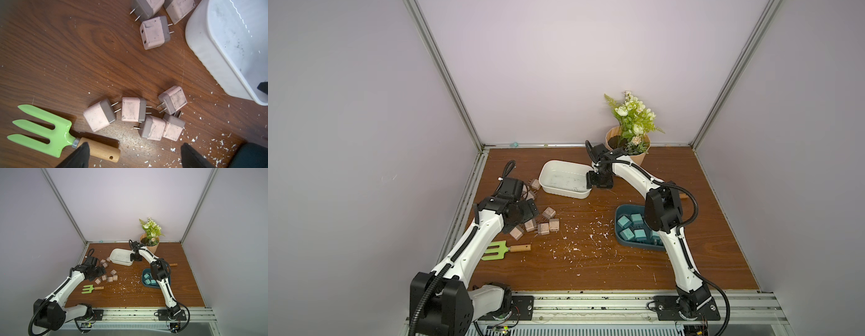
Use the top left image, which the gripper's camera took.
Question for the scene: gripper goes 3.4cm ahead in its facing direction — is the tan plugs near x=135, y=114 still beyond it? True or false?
True
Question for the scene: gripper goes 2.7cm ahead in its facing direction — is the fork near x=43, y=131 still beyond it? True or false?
True
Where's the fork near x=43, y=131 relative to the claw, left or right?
Left
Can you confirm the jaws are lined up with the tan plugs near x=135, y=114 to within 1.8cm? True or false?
False
